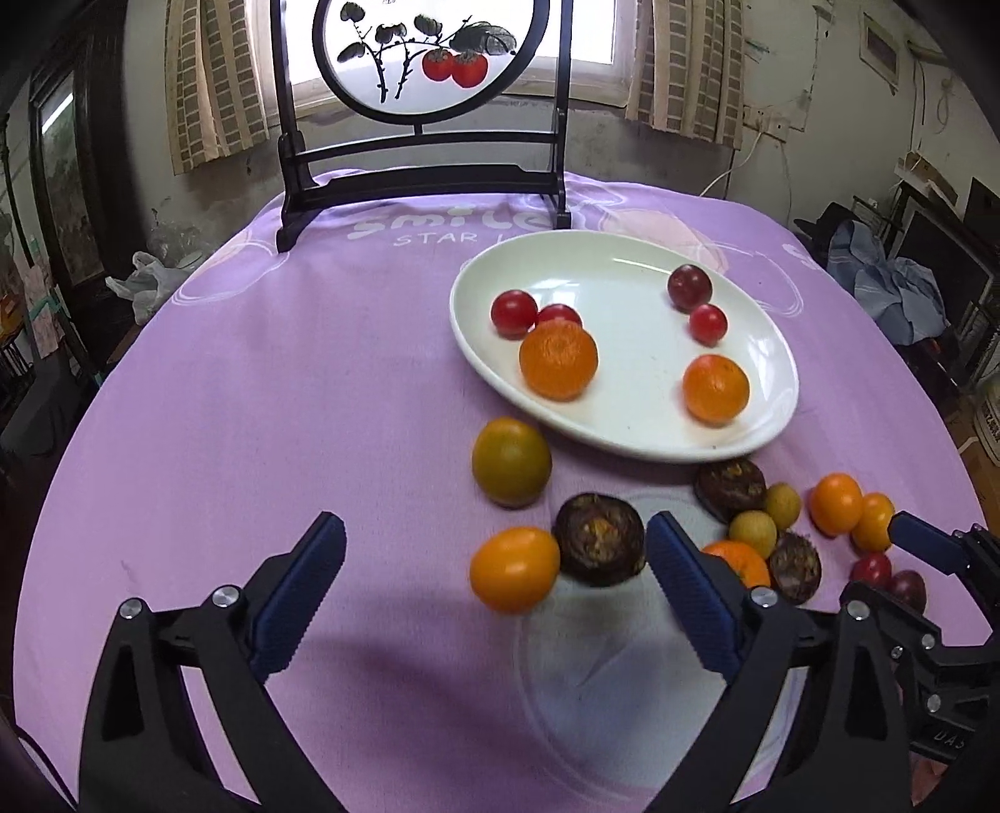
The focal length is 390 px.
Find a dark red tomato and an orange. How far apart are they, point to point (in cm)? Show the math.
Dark red tomato: pixel (515, 309), depth ≈ 24.1 cm
Orange: pixel (557, 357), depth ≈ 20.4 cm
Offset in the image plane ≈ 4.2 cm
Depth offset = 24.1 - 20.4 = 3.7 cm
Total distance = sqrt(offset in the image plane^2 + depth offset^2) = sqrt(4.2^2 + 3.7^2) = 5.6 cm
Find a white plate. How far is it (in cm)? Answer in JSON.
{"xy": [633, 413], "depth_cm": 21.7}
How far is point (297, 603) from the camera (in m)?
0.076
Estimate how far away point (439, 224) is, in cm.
39.5
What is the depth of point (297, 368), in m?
0.248
